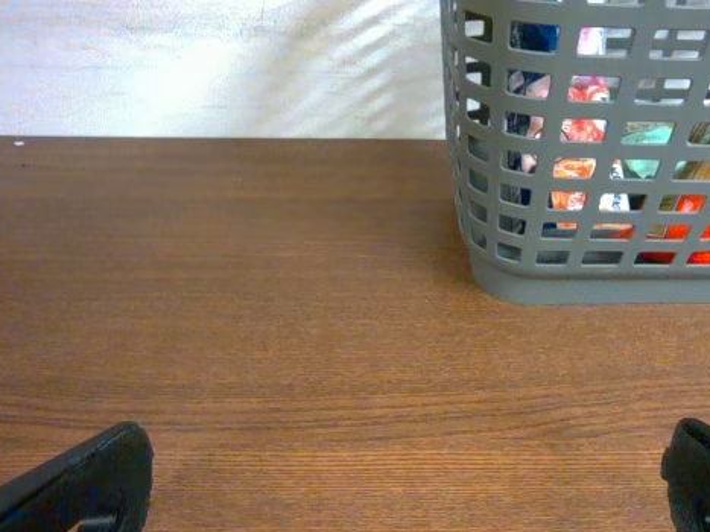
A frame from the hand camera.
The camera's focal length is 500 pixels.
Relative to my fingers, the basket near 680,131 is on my right.
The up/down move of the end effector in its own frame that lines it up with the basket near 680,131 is 1.0 inches up.
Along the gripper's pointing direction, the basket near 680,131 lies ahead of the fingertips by 7.9 inches.
